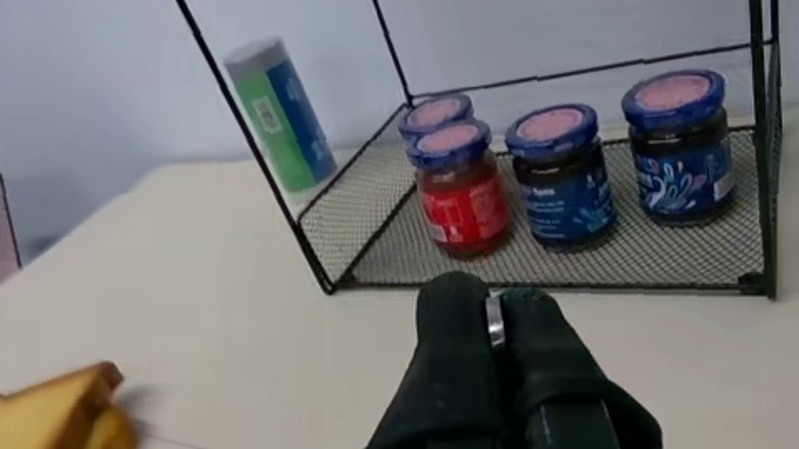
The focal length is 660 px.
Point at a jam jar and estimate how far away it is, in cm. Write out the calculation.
Position in the image: (466, 207)
Edge pixels: (445, 128), (478, 254)
Size in pixels = √((478 - 445)² + (254 - 128)²) = 130 px
Actual size ≈ 8.8 cm
Depth = focal length × actual size / size in pixels = 660 × 8.8 / 130 = 44.7 cm
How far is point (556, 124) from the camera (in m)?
0.403
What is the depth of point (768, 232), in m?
0.329
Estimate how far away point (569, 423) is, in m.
0.064
